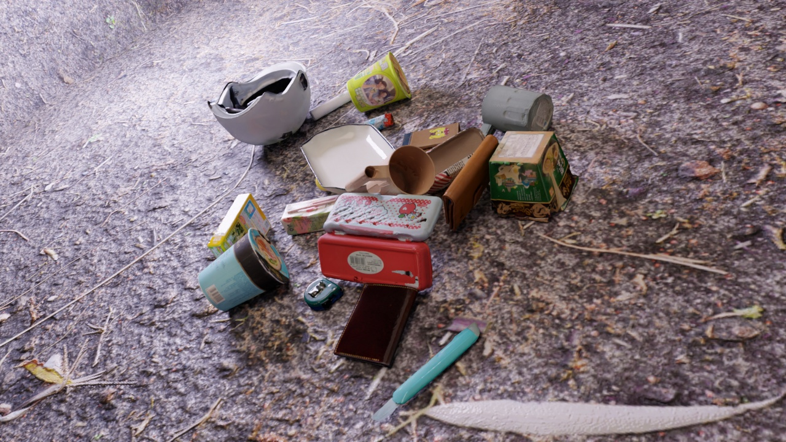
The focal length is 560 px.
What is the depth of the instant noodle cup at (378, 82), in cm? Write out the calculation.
Edges: (350, 99), (403, 72)
Real size ≈ 13.6 cm
Size in pixels = √((403 − 350)² + (99 − 72)²) = 59 px
Distance = focal length × real size / size in pixels = 560 × 13.6 / 59 = 129.1 cm
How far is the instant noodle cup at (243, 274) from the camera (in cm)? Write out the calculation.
Edges: (210, 303), (274, 247)
Real size ≈ 14.4 cm
Size in pixels = √((274 − 210)² + (303 − 247)²) = 85 px
Distance = focal length × real size / size in pixels = 560 × 14.4 / 85 = 94.9 cm
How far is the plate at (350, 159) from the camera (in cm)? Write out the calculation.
Edges: (315, 177), (381, 132)
Real size ≈ 15.4 cm
Size in pixels = √((381 − 315)² + (177 − 132)²) = 80 px
Distance = focal length × real size / size in pixels = 560 × 15.4 / 80 = 107.8 cm
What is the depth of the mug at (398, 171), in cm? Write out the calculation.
Edges: (347, 183), (431, 186)
Real size ≈ 13.9 cm
Size in pixels = √((431 − 347)² + (186 − 183)²) = 84 px
Distance = focal length × real size / size in pixels = 560 × 13.9 / 84 = 92.7 cm
